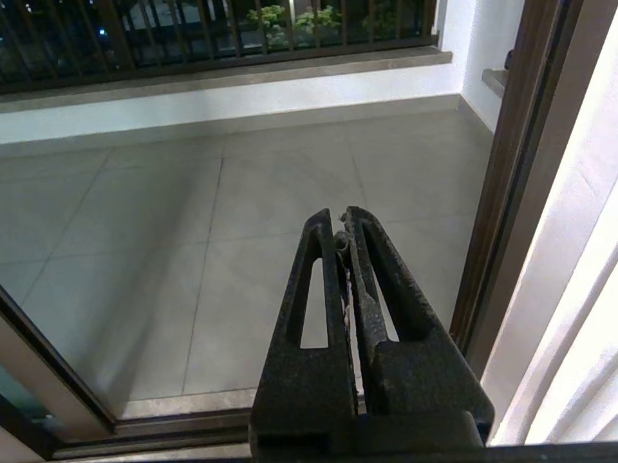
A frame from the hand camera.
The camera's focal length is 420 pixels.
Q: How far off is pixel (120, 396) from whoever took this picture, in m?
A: 1.037m
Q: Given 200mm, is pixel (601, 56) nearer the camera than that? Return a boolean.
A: False
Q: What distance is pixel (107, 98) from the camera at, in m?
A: 1.954m
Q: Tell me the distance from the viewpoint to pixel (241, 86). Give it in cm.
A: 191.7cm
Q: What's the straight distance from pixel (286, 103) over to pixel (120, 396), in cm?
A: 145.5cm
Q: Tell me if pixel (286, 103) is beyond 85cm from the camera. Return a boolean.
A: True
